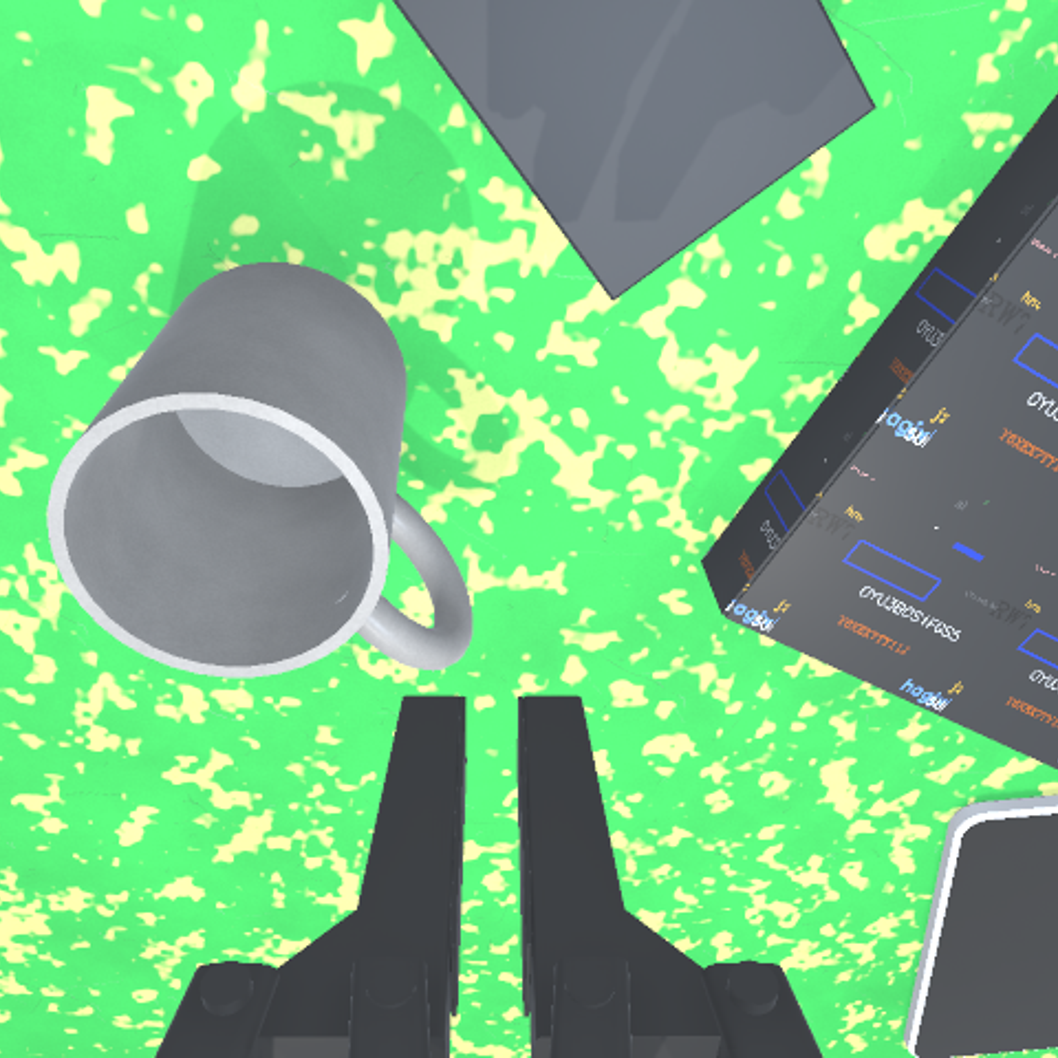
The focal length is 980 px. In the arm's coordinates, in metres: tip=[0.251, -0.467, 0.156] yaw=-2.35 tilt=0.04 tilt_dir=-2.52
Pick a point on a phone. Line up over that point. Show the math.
Phone: pixel (1023, 920)
Going straight down, the gripper lands at: (474, 341)
Error right in the image ≈ 0.214 m
Error up in the image ≈ -0.235 m
Image right, in the arm's axes = (cos(yaw), sin(yaw)) = (cos(-2.35), sin(-2.35)) = (-0.703, -0.711)
Image up, in the arm's axes = (-sin(yaw), cos(yaw)) = (0.711, -0.703)
Move = error right × image right + error up × image up = 0.214 × (-0.703, -0.711) + (-0.235) × (0.711, -0.703) = (-0.318, 0.013) m
New position = tip + move = (0.251, -0.467) + (-0.318, 0.013) = (-0.067, -0.454) m
Length of the move = √((-0.318)² + 0.013²) = 0.318 m
Lined up before the move (within 0.02 m)? 0.318 ≥ 0.02, so no
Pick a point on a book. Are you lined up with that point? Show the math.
Book: pixel (1028, 441)
Going straight down, the gripper lands at: (474, 341)
Error right in the image ≈ 0.141 m
Error up in the image ≈ -0.017 m
Image right, in the arm's axes = (cos(yaw), sin(yaw)) = (cos(-2.35), sin(-2.35)) = (-0.703, -0.711)
Image up, in the arm's axes = (-sin(yaw), cos(yaw)) = (0.711, -0.703)
Move = error right × image right + error up × image up = 0.141 × (-0.703, -0.711) + (-0.017) × (0.711, -0.703) = (-0.111, -0.088) m
New position = tip + move = (0.251, -0.467) + (-0.111, -0.088) = (0.140, -0.555) m
Length of the move = √((-0.111)² + (-0.088)²) = 0.142 m
Lined up (within 0.02 m)? 0.142 ≥ 0.02, so no
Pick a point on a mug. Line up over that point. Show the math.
Mug: pixel (250, 499)
Going straight down, the gripper lands at: (474, 341)
Error right in the image ≈ -0.061 m
Error up in the image ≈ -0.039 m
Image right, in the arm's axes = (cos(yaw), sin(yaw)) = (cos(-2.35), sin(-2.35)) = (-0.703, -0.711)
Image up, in the arm's axes = (-sin(yaw), cos(yaw)) = (0.711, -0.703)
Move = error right × image right + error up × image up = -0.061 × (-0.703, -0.711) + (-0.039) × (0.711, -0.703) = (0.015, 0.071) m
New position = tip + move = (0.251, -0.467) + (0.015, 0.071) = (0.266, -0.396) m
Length of the move = √(0.015² + 0.071²) = 0.073 m
Lined up before the move (within 0.02 m)? 0.073 ≥ 0.02, so no
